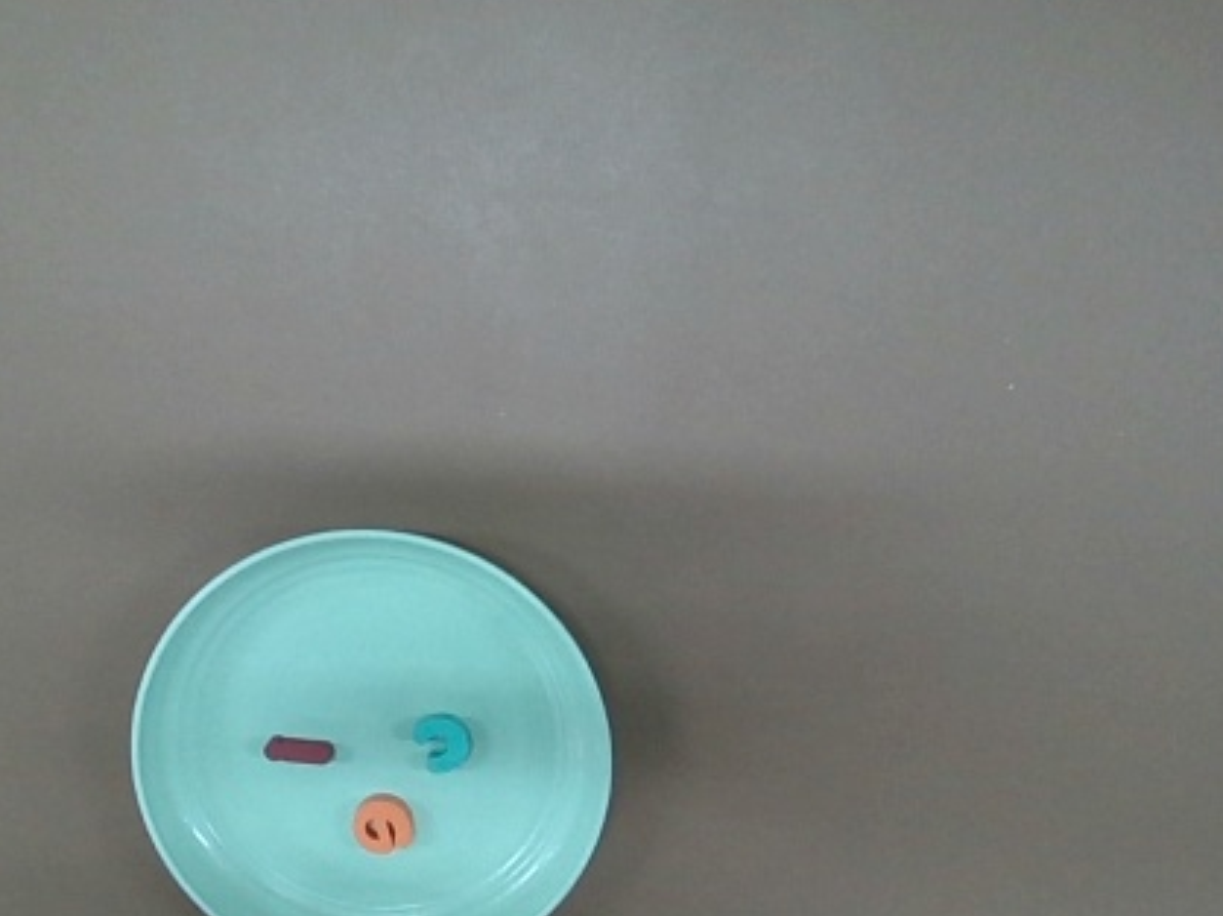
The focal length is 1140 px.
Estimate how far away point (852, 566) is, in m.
0.46
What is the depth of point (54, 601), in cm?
48.2
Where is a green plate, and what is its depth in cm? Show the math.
Location: (337, 636)
Edge pixels: (136, 755), (610, 755)
Span in the image = 610 - 136 = 474 px
Real span ≈ 19.6 cm
Distance from the camera = focal length · real span / span in the image = 1140 · 19.6 / 474 = 47.1 cm
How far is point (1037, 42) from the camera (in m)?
0.42
